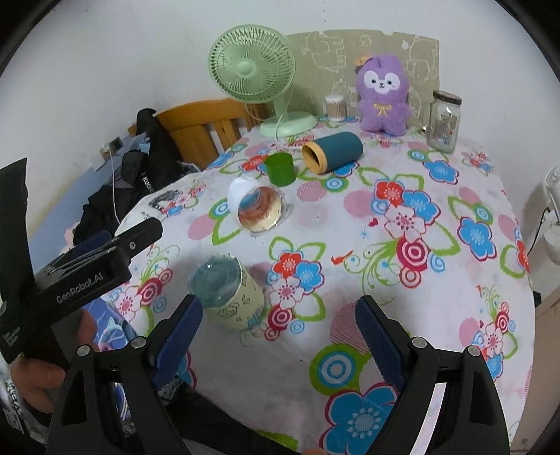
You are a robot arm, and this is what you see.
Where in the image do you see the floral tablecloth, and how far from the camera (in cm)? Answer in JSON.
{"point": [402, 280], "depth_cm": 22}
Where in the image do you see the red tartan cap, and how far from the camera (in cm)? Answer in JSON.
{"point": null, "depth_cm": null}
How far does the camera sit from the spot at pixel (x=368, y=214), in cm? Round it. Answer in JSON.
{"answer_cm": 30}
